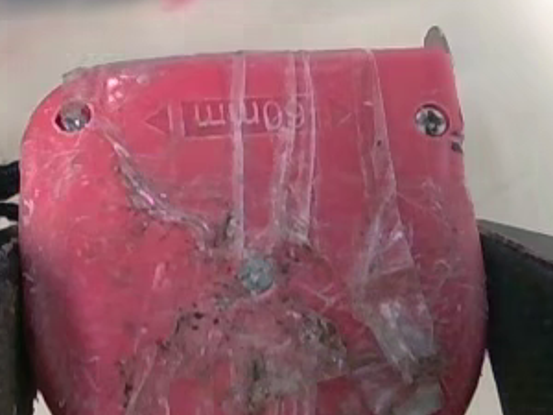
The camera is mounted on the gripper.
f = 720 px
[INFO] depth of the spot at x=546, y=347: 0.082m
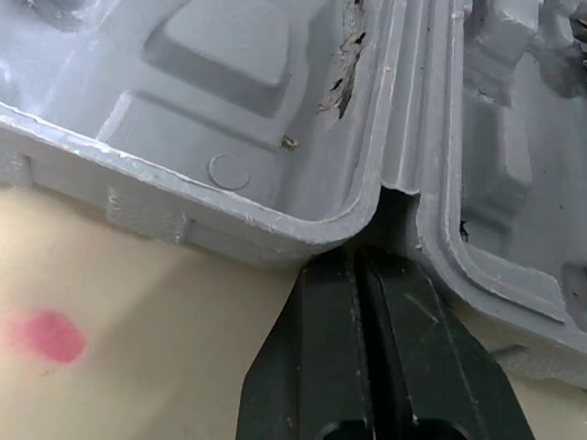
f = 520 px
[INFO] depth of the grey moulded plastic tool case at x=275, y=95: 0.106m
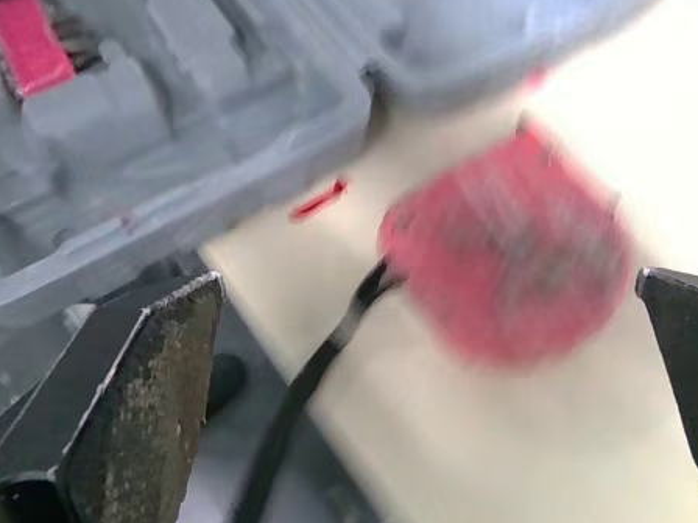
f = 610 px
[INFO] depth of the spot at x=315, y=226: 0.169m
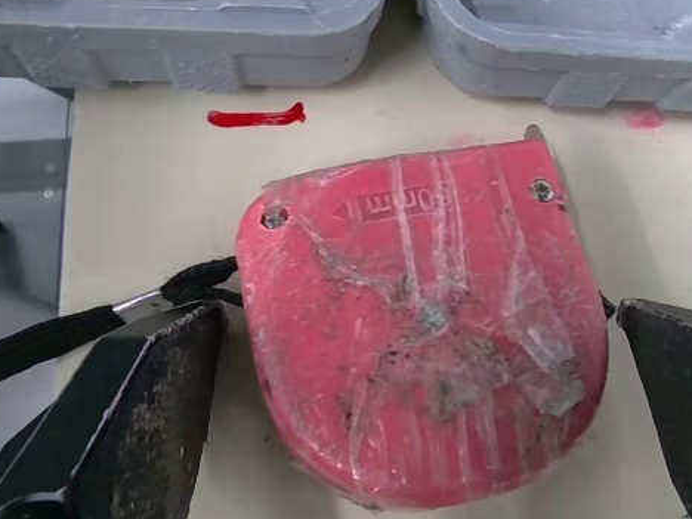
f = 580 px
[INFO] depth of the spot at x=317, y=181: 0.095m
